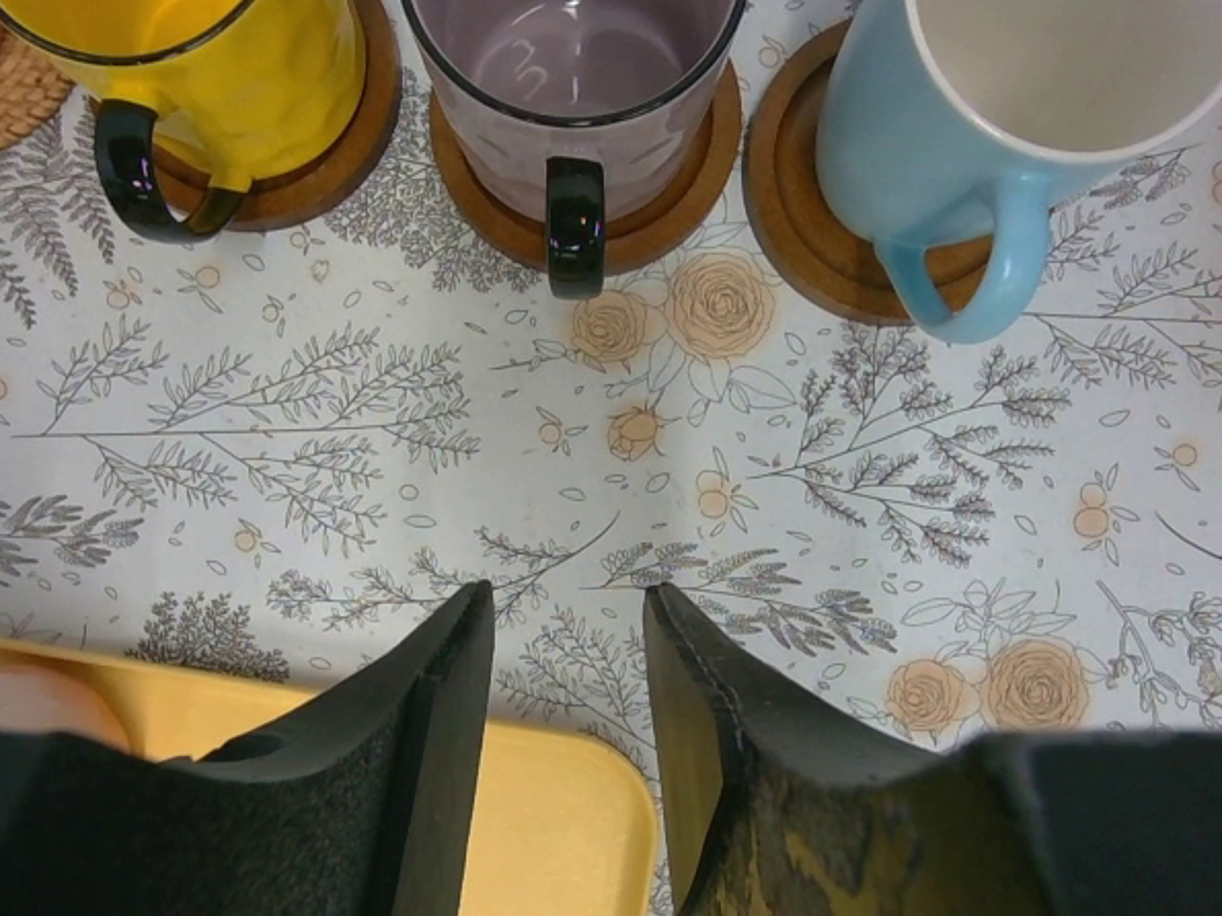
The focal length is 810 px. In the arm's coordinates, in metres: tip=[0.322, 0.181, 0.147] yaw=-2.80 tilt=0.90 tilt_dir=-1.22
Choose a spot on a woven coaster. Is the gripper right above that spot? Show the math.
Woven coaster: pixel (23, 91)
Going straight down, the gripper lands at: (576, 562)
Offset right in the image ≈ -0.198 m
Offset up in the image ≈ 0.169 m
Image right, in the arm's axes = (cos(yaw), sin(yaw)) = (cos(-2.80), sin(-2.80)) = (-0.942, -0.335)
Image up, in the arm's axes = (-sin(yaw), cos(yaw)) = (0.335, -0.942)
Move = offset right × image right + offset up × image up = -0.198 × (-0.942, -0.335) + 0.169 × (0.335, -0.942) = (0.243, -0.093) m
Goal = tip + move = (0.322, 0.181) + (0.243, -0.093) = (0.565, 0.088) m
Distance to move = √(0.243² + (-0.093)²) = 0.260 m
Lined up (within 0.02 m)? 0.260 ≥ 0.02, so no
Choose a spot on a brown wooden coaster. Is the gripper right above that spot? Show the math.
Brown wooden coaster: pixel (639, 237)
Going straight down, the gripper lands at: (576, 562)
Offset right in the image ≈ 0.023 m
Offset up in the image ≈ 0.114 m
Image right, in the arm's axes = (cos(yaw), sin(yaw)) = (cos(-2.80), sin(-2.80)) = (-0.942, -0.335)
Image up, in the arm's axes = (-sin(yaw), cos(yaw)) = (0.335, -0.942)
Move = offset right × image right + offset up × image up = 0.023 × (-0.942, -0.335) + 0.114 × (0.335, -0.942) = (0.017, -0.115) m
Goal = tip + move = (0.322, 0.181) + (0.017, -0.115) = (0.339, 0.066) m
Distance to move = √(0.017² + (-0.115)²) = 0.116 m
Lined up (within 0.02 m)? 0.116 ≥ 0.02, so no
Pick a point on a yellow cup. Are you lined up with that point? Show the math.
Yellow cup: pixel (243, 87)
Going straight down, the gripper lands at: (576, 562)
Offset right in the image ≈ -0.090 m
Offset up in the image ≈ 0.134 m
Image right, in the arm's axes = (cos(yaw), sin(yaw)) = (cos(-2.80), sin(-2.80)) = (-0.942, -0.335)
Image up, in the arm's axes = (-sin(yaw), cos(yaw)) = (0.335, -0.942)
Move = offset right × image right + offset up × image up = -0.090 × (-0.942, -0.335) + 0.134 × (0.335, -0.942) = (0.130, -0.096) m
Goal = tip + move = (0.322, 0.181) + (0.130, -0.096) = (0.452, 0.085) m
Distance to move = √(0.130² + (-0.096)²) = 0.162 m
Lined up (within 0.02 m)? 0.162 ≥ 0.02, so no
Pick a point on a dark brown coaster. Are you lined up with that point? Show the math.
Dark brown coaster: pixel (288, 200)
Going straight down, the gripper lands at: (576, 562)
Offset right in the image ≈ -0.100 m
Offset up in the image ≈ 0.127 m
Image right, in the arm's axes = (cos(yaw), sin(yaw)) = (cos(-2.80), sin(-2.80)) = (-0.942, -0.335)
Image up, in the arm's axes = (-sin(yaw), cos(yaw)) = (0.335, -0.942)
Move = offset right × image right + offset up × image up = -0.100 × (-0.942, -0.335) + 0.127 × (0.335, -0.942) = (0.137, -0.086) m
Goal = tip + move = (0.322, 0.181) + (0.137, -0.086) = (0.459, 0.095) m
Distance to move = √(0.137² + (-0.086)²) = 0.162 m
Lined up (within 0.02 m)? 0.162 ≥ 0.02, so no
